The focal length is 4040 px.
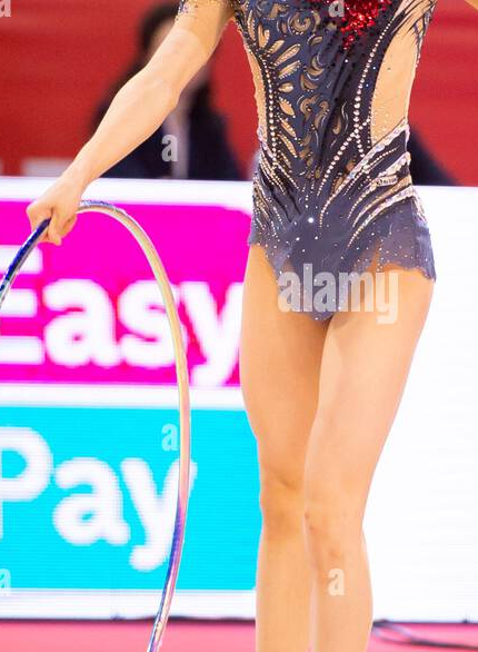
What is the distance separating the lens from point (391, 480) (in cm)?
1083

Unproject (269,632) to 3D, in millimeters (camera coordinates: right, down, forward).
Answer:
(49, 490, 6467)

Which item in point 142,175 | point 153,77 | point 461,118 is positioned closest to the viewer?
point 153,77

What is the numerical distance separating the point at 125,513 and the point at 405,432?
31.7 inches

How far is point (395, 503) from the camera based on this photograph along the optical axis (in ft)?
35.5

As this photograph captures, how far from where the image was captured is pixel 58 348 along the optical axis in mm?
10757

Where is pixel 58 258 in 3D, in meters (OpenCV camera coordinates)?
(-0.48, -0.18, 10.81)

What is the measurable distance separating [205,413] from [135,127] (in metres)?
4.77

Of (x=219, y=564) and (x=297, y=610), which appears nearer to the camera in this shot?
(x=297, y=610)

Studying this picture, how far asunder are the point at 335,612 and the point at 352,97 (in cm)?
81

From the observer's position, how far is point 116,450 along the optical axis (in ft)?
35.1

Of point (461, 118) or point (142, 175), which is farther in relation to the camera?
point (461, 118)

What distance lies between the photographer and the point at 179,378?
759 cm

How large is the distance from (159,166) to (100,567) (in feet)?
8.32

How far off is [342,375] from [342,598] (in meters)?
0.34

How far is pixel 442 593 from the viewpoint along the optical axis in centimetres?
1090

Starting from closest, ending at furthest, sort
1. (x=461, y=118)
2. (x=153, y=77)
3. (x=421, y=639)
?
(x=153, y=77) < (x=421, y=639) < (x=461, y=118)

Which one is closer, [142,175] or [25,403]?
[25,403]

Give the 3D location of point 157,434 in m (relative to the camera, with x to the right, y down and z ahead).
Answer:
(-0.22, 0.29, 10.78)

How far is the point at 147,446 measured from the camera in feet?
35.3

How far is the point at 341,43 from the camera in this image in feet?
20.6

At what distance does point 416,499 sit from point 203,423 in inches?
24.0

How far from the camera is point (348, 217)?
624 cm
